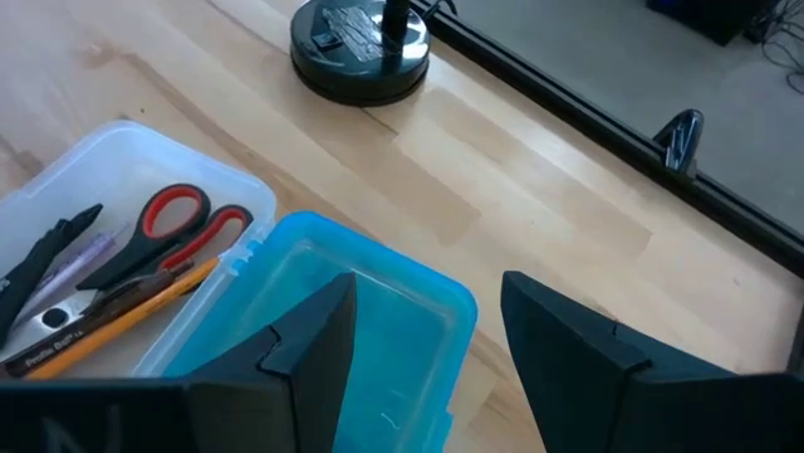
(1) Along the approach vector, what's the offset from the TCP to the orange pencil? [centimeters] Answer in a sentence.
Solution: The approach depth from the fingertips to the orange pencil is about 8.1 cm.
(2) How far must the arm move sideways so the gripper is aligned with the orange pencil? [centimeters] Answer in a sentence.
Solution: For the fingers to line up with the orange pencil, the hand should shift 17.3 cm to the left.
